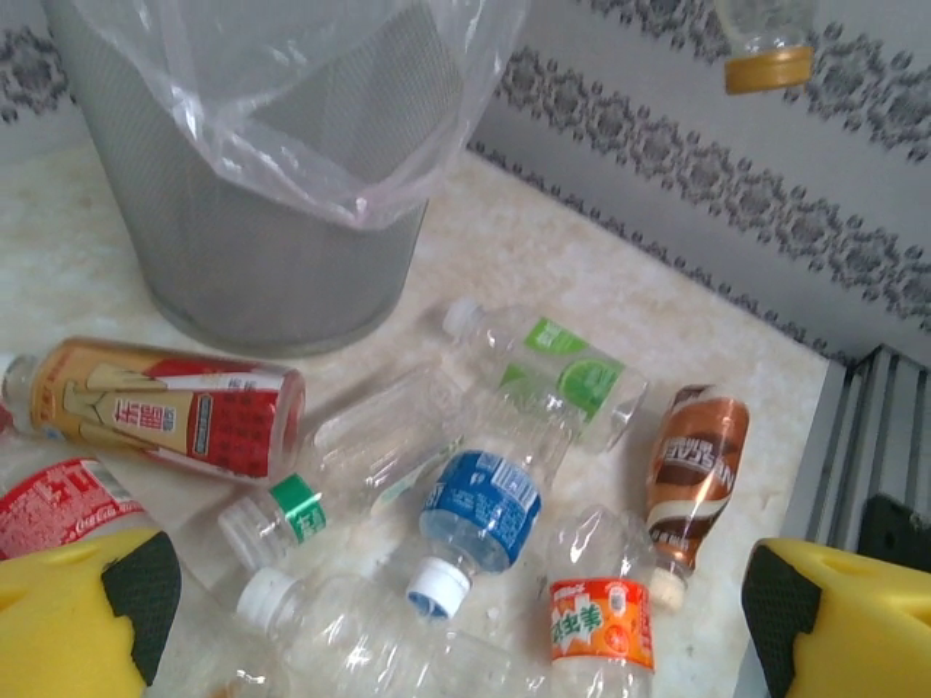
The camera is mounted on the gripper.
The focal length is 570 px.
For a straight-on approach to the bag liner at (422, 102), what lateral and vertical repositioning does the gripper need first?
1) left: 0.7 inches, then up: 2.4 inches 2) left: 0.7 inches, then down: 2.4 inches
Answer: 1)
What's the depth to the blue-labelled bottle at (480, 509)?
1) 3.5 inches 2) 6.6 inches 3) 12.6 inches 4) 24.0 inches
Answer: 3)
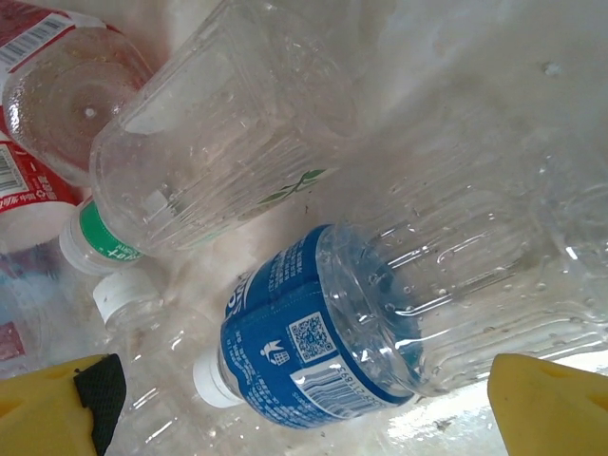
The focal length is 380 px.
What's the depth to the blue-labelled bottle at (313, 352)?
1) 2.0 inches 2) 1.4 inches 3) 2.9 inches 4) 4.2 inches
Answer: 4)
